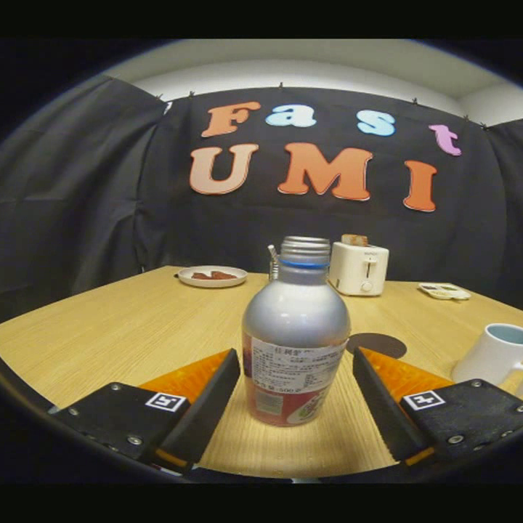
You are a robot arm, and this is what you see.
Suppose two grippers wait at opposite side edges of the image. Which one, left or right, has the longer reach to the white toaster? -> left
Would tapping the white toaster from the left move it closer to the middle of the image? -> no
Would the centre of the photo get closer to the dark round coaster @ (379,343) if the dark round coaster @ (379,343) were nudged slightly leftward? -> yes
